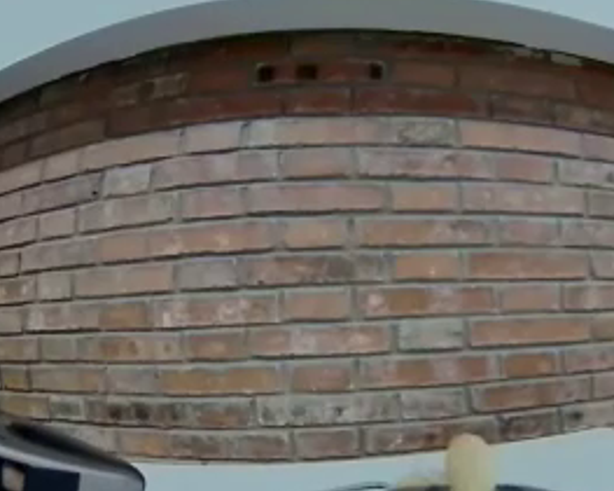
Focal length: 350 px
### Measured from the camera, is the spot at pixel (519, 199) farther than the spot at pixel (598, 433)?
yep

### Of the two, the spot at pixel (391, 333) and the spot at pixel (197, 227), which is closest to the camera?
spot at pixel (391, 333)

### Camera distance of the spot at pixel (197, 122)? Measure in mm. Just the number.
684

